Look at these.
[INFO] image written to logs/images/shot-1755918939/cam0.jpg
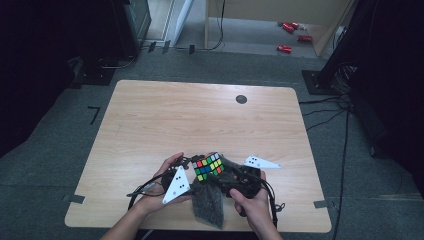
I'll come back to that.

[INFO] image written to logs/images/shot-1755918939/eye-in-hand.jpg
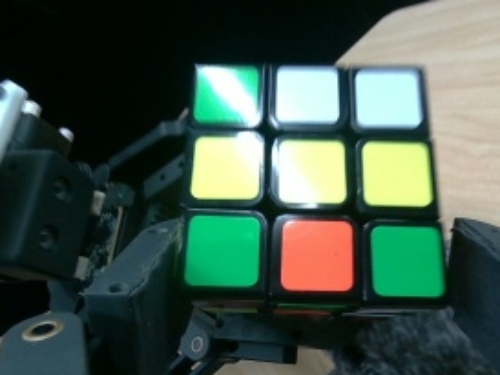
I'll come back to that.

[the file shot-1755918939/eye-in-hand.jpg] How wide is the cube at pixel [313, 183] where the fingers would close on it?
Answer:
1.5 centimetres
